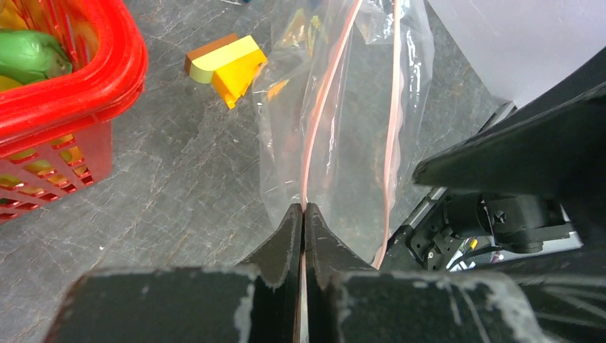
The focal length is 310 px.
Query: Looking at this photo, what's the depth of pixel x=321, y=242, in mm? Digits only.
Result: 96
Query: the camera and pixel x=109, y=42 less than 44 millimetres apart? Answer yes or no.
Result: no
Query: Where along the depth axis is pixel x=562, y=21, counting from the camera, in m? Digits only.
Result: 0.482
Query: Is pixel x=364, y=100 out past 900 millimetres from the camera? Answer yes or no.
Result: no
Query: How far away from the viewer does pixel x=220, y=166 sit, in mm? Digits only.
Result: 346
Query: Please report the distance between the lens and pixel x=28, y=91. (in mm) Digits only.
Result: 86
